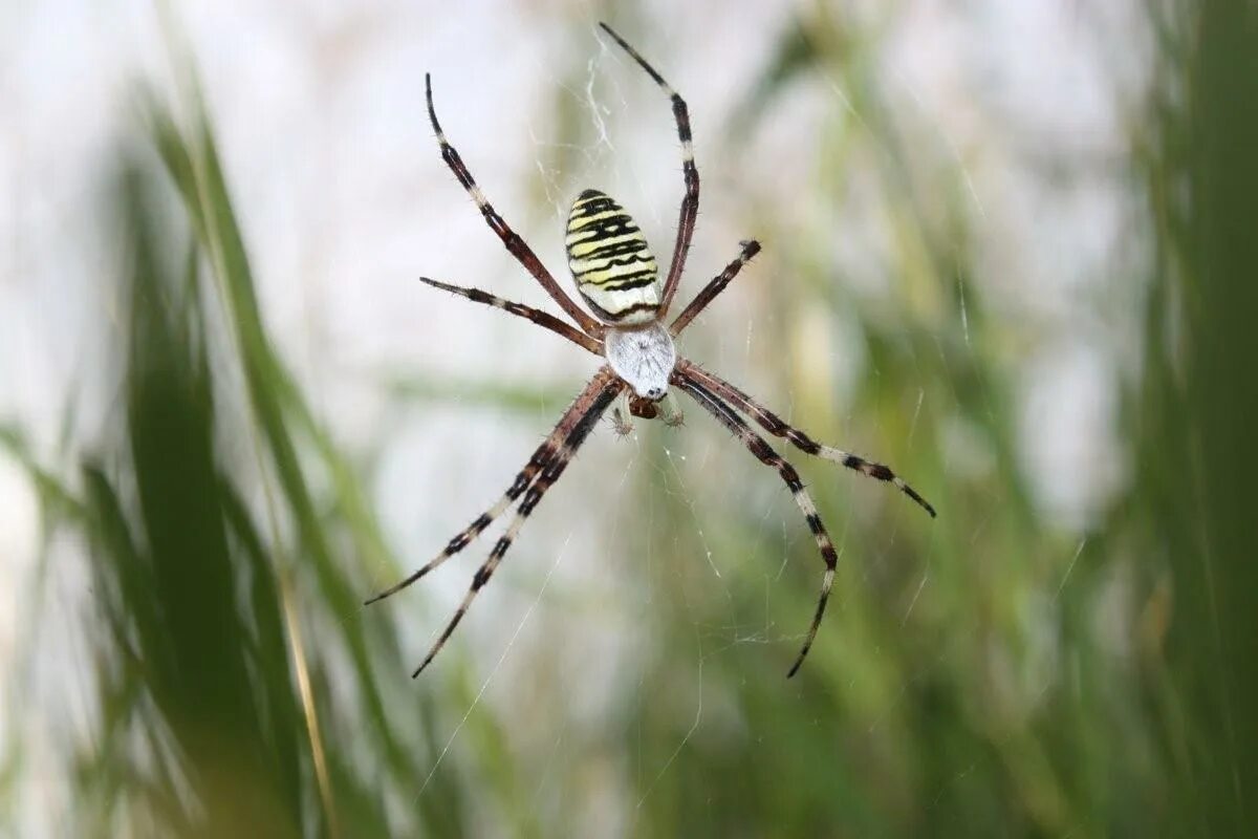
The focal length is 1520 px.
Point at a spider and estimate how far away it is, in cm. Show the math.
Location: (628, 357)
Opposite edges: (603, 24), (788, 673)
Apparent size = √((788 − 603)² + (673 − 24)²) = 675 px
Physical size ≈ 4.3 cm
Depth = focal length × physical size / apparent size = 1520 × 4.3 / 675 = 9.7 cm
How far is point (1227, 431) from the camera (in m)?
0.067
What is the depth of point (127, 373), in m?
0.056
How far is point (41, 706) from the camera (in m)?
0.066
